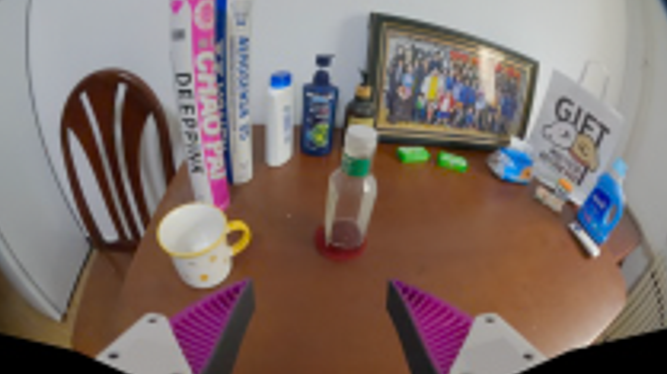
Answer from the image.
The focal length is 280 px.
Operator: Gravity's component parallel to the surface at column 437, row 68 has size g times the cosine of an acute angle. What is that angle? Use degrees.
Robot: 10
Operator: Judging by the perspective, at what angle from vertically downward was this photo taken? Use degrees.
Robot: 52
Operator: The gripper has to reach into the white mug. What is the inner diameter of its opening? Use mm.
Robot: 89
